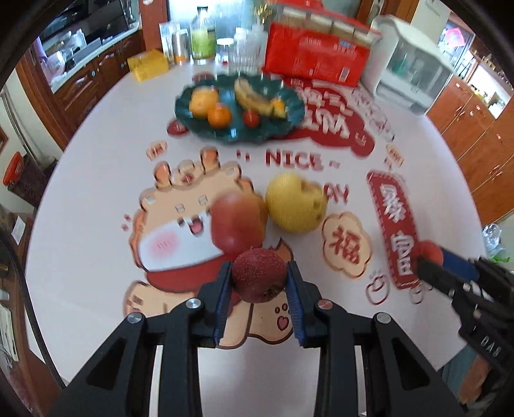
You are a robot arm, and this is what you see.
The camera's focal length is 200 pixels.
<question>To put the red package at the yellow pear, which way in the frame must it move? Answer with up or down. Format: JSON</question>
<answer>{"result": "down"}</answer>
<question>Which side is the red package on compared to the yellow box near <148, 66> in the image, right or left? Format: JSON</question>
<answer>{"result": "right"}</answer>
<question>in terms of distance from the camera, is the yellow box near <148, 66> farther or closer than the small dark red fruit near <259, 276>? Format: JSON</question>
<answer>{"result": "farther"}</answer>
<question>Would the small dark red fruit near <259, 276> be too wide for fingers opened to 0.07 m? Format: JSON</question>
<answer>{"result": false}</answer>
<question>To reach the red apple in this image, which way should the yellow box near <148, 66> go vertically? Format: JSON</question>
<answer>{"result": "down"}</answer>
